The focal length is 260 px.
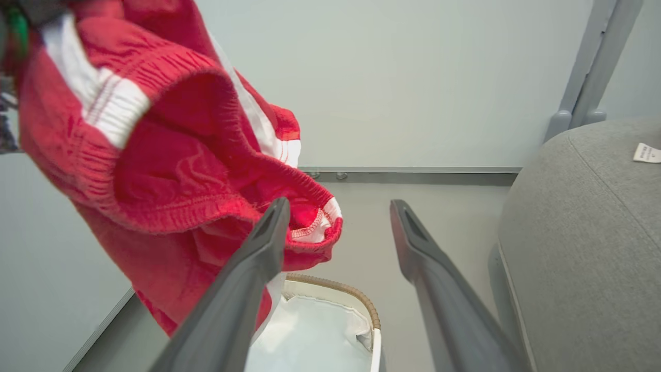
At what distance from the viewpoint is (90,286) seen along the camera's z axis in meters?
0.491

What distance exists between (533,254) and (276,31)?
2.152 ft

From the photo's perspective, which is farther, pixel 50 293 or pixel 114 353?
pixel 114 353

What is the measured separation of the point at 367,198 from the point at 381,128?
0.217 meters

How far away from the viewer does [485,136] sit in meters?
0.626

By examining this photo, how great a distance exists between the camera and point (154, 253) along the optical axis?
0.141 meters

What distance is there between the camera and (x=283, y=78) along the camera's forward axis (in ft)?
2.165

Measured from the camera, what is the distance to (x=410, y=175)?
2.712 feet

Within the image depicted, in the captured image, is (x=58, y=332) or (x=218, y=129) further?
(x=58, y=332)

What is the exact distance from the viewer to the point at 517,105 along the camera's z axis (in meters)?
0.565

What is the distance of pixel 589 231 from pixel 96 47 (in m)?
0.401

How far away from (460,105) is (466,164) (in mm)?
174

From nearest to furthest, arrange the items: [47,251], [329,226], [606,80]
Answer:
[329,226] < [47,251] < [606,80]

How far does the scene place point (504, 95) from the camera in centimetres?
55.9

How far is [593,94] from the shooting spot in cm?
51.1

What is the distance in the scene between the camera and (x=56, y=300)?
436mm

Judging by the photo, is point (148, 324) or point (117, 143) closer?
point (117, 143)

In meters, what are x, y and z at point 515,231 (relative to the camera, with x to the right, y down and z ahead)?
(0.288, 0.073, 0.388)

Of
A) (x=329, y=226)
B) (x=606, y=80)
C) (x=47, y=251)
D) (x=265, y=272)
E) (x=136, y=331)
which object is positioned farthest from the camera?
(x=136, y=331)

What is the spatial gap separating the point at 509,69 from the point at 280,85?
53.5 centimetres

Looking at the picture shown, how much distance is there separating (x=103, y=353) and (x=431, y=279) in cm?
79.6

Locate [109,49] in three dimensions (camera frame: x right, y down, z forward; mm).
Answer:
(-83, -51, 92)

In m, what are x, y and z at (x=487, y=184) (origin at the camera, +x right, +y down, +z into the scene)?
(0.459, -0.001, 0.734)
